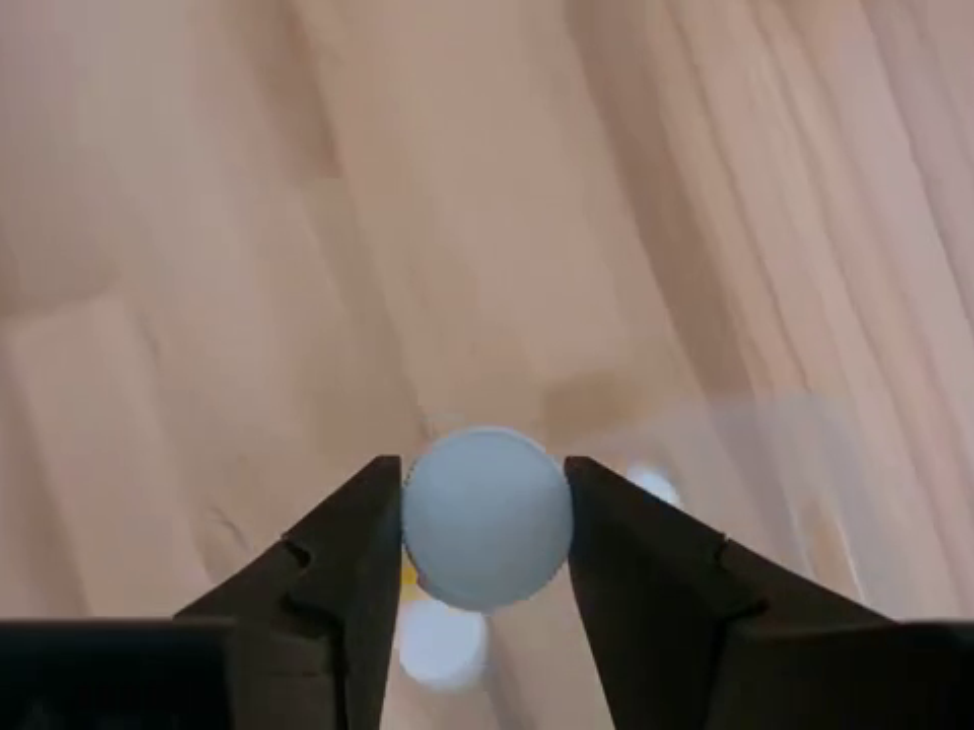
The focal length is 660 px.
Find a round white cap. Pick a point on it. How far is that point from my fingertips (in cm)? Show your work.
Where the fingertips would meet: pixel (496, 480), depth: about 10.9 cm
Round white cap: pixel (488, 495), depth: about 8.9 cm
Forward = object depth - fingertip depth = 8.9 - 10.9 = -2.0 cm
Right of the fingertips: about -0.3 cm
Down from the fingertips: about -0.1 cm
Distance = sqrt(forward^2 + right^2 + down^2) = sqrt((-2.0)^2 + (-0.3)^2 + (-0.1)^2) = 2.0 cm
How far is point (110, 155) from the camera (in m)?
0.240
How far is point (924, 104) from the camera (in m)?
0.300
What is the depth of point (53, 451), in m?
0.228
